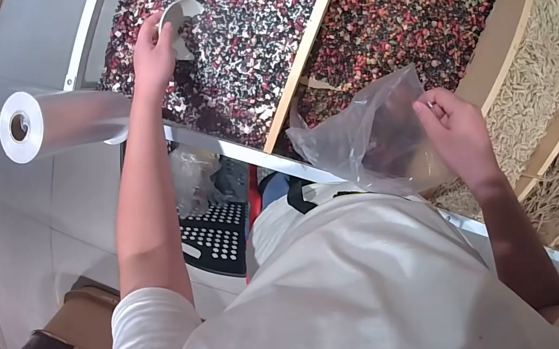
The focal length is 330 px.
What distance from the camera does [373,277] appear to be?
0.277 metres

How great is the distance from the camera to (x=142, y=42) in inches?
17.62

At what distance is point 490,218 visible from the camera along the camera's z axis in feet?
1.149

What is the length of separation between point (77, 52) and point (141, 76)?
23.1 centimetres

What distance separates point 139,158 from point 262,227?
0.813 ft

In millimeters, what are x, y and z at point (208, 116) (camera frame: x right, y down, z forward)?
(-134, -111, 606)

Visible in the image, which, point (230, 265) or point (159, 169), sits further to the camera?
point (230, 265)

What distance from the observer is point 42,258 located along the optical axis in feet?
5.180

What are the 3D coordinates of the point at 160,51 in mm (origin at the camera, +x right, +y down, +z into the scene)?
(-178, -187, 444)

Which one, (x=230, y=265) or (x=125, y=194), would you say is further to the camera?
(x=230, y=265)

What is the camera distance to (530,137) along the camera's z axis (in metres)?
0.484

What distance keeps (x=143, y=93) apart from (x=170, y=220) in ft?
0.609

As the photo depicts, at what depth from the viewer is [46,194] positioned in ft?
4.787

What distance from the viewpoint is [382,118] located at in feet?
1.957

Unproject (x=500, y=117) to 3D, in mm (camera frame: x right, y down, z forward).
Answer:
(391, -108, 478)

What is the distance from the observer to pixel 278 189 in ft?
2.060

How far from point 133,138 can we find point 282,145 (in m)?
0.317

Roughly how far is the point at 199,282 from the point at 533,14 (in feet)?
5.496

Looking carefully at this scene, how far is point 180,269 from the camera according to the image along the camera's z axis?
0.379 meters

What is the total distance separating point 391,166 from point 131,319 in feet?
1.434
